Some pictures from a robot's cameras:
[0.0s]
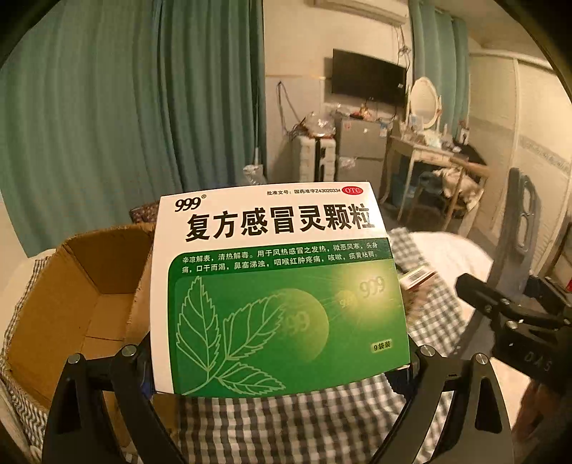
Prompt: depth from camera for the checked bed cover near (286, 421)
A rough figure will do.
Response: Estimated at 19 cm.

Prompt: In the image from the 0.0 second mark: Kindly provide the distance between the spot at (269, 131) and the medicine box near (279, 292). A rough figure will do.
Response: Around 179 cm, point to point.

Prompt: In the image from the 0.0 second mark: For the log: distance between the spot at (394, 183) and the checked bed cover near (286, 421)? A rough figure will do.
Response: Just about 189 cm.

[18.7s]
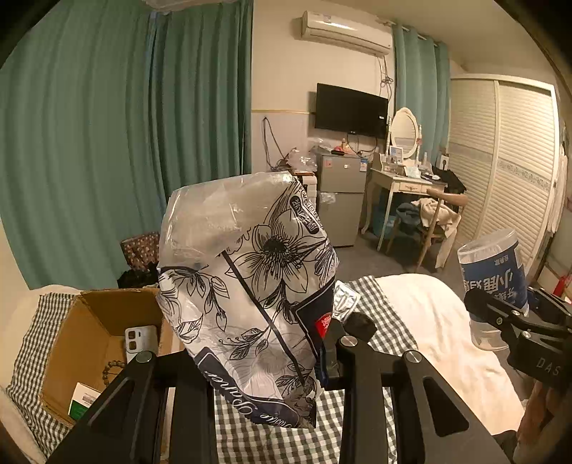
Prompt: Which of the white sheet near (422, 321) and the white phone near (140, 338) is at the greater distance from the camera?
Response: The white sheet.

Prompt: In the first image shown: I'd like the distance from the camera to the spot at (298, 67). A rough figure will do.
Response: I'd say 130 cm.

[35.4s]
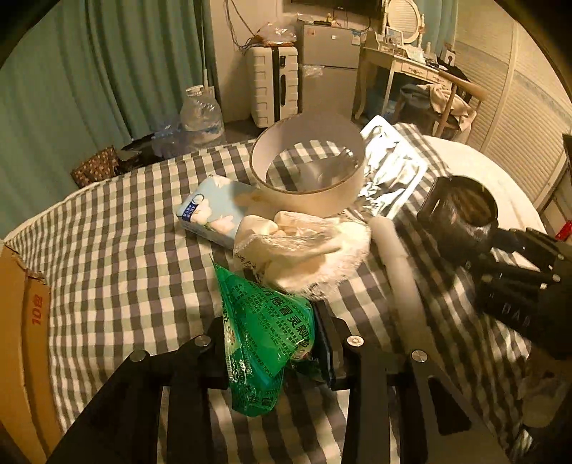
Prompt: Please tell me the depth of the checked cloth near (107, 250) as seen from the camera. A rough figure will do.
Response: The depth is 15 cm.

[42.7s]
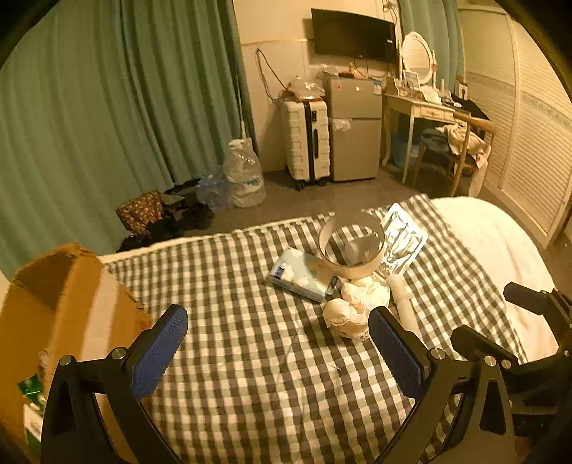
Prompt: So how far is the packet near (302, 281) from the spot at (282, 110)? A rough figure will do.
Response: It comes to 136 cm.

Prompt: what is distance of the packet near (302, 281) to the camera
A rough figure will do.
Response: It's about 24 cm away.

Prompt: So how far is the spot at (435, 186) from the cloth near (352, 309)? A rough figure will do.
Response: Approximately 175 cm.

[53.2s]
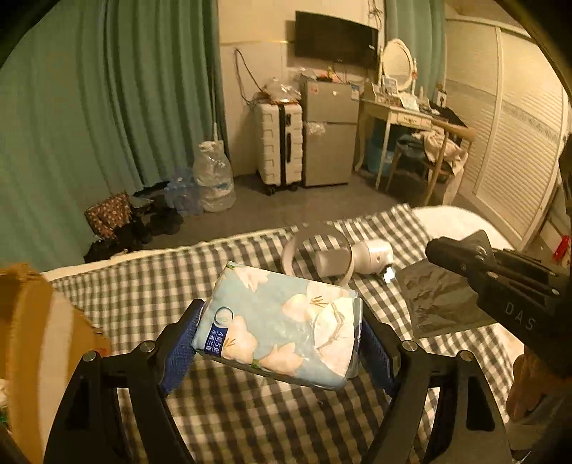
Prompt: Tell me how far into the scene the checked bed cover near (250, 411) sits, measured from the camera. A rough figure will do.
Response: Around 15 cm.

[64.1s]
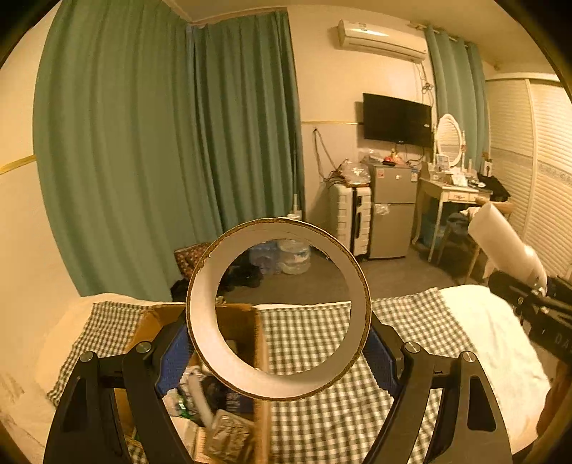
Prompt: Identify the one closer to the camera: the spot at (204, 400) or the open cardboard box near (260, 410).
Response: I'd say the open cardboard box near (260, 410).

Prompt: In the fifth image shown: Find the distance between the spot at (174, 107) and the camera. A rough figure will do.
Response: 127 cm from the camera.

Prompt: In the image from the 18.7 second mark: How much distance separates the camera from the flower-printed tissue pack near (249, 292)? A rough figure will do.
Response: About 7 cm.

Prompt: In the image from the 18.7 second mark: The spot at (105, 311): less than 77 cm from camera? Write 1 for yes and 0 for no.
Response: 1

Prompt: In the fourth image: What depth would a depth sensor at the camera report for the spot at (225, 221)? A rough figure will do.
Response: The camera is 132 cm from the spot at (225, 221).

